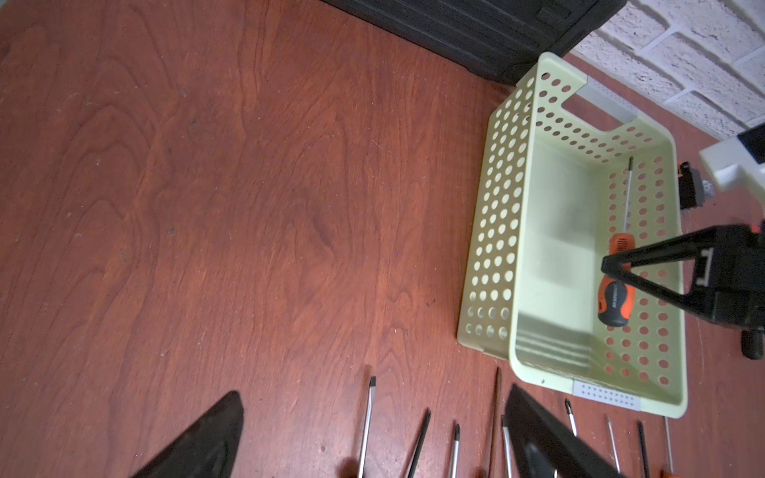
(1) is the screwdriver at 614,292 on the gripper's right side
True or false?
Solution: True.
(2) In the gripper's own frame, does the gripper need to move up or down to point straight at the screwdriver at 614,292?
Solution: Move down.
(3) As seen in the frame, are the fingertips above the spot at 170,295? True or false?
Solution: False.
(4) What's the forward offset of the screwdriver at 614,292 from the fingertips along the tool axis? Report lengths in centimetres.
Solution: It's 15.0 cm.
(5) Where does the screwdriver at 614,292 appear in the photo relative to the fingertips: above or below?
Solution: In the photo, the screwdriver at 614,292 is above the fingertips.
